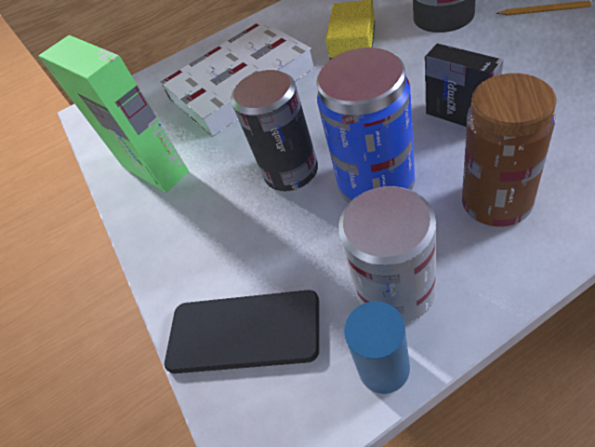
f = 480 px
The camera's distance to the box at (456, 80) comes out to 0.504 m.
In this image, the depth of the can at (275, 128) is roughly 0.470 m.
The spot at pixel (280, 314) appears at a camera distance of 0.447 m.
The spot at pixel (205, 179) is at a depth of 0.591 m.
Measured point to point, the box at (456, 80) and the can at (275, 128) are 0.205 m apart.
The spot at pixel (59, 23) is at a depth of 0.938 m.
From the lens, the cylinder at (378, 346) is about 0.332 m away.
